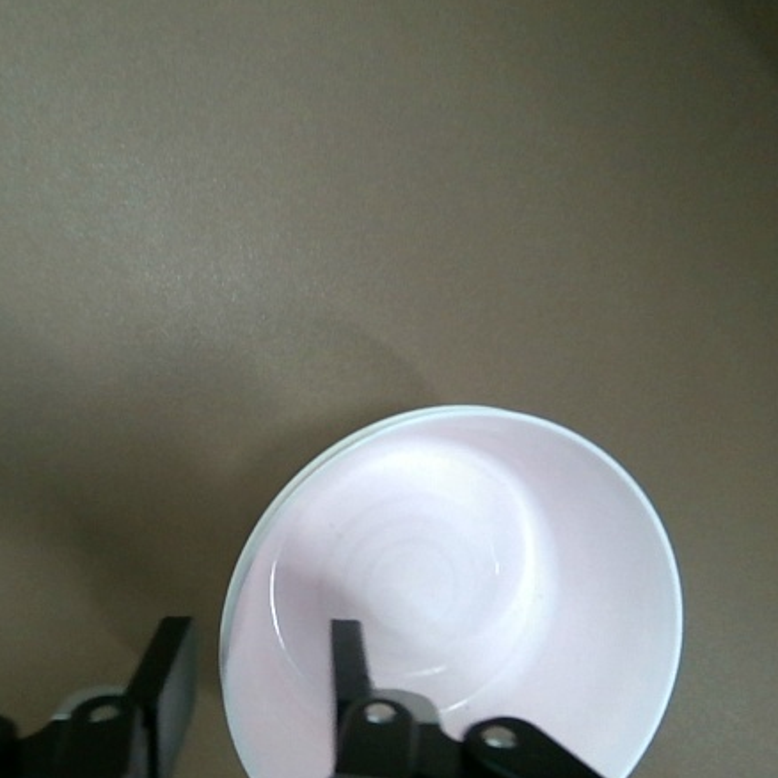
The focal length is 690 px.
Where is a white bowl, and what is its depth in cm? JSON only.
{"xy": [501, 563], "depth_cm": 20.8}
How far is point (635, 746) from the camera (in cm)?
18.8
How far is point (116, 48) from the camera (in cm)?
18.7
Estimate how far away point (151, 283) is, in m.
0.195
